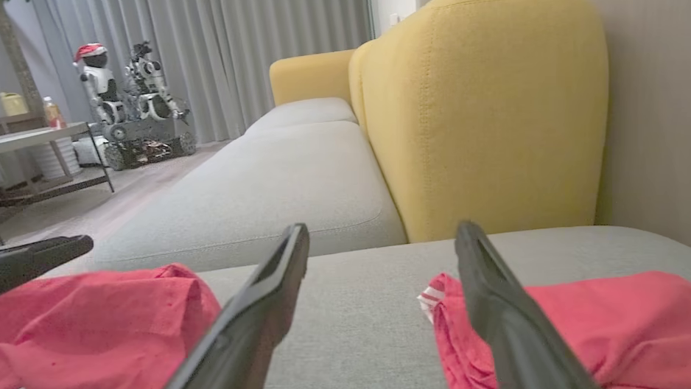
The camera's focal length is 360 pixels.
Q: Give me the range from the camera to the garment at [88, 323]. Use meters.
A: About 0.270 m
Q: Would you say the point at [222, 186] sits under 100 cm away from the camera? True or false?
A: True
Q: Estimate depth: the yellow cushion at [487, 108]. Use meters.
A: About 0.495 m
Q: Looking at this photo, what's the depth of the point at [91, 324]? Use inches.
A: About 10.6 in
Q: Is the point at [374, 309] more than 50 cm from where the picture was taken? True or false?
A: False
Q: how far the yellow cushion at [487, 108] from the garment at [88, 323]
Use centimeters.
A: About 49.2 cm
